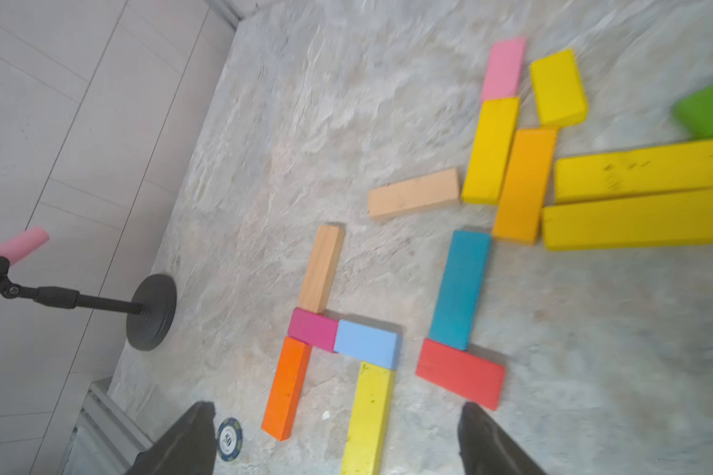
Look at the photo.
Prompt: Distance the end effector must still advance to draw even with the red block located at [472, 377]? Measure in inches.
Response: 4.0 inches forward.

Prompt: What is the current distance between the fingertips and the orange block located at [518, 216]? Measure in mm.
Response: That's about 221 millimetres.

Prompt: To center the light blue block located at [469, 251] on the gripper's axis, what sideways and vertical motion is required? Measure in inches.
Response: It's 4.4 inches to the right and 1.6 inches down in the gripper's frame.

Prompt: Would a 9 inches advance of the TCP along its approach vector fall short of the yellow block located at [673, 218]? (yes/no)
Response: No.

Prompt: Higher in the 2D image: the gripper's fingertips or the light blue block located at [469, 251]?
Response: In the 2D image, the light blue block located at [469, 251] appears higher than the gripper's fingertips.

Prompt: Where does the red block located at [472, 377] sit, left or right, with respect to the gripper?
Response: right

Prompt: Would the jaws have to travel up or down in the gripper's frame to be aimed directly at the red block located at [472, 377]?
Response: For pointing at the red block located at [472, 377], the required vertical shift in the gripper frame is down.

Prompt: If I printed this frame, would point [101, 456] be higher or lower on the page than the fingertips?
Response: In the frame, point [101, 456] appears lower than the fingertips.

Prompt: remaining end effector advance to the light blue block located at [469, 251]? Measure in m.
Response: Approximately 0.166 metres.

